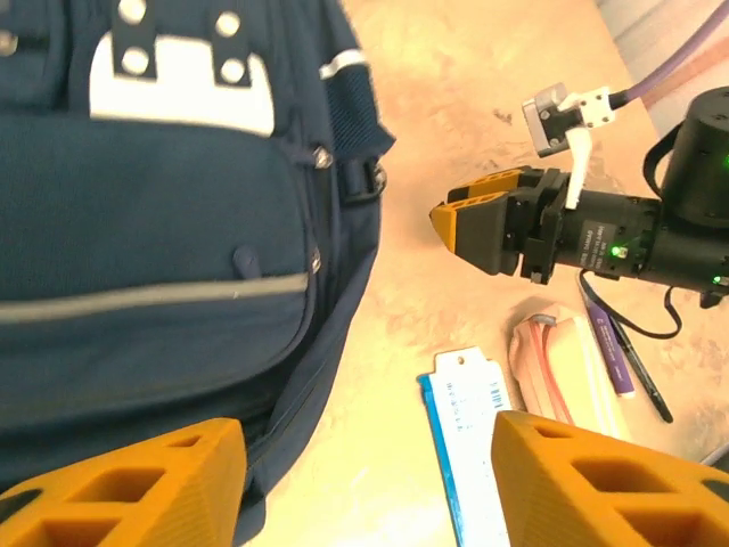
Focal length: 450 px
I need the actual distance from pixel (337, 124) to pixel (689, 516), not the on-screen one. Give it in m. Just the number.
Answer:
0.312
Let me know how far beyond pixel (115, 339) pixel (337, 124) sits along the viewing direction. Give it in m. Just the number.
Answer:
0.108
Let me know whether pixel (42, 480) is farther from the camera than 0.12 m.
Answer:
No.
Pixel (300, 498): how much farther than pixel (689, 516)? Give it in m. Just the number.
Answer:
0.238
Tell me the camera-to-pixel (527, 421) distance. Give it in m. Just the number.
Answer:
0.083
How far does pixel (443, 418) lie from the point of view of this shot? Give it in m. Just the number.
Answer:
0.352
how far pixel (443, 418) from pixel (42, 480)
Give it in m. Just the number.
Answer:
0.319
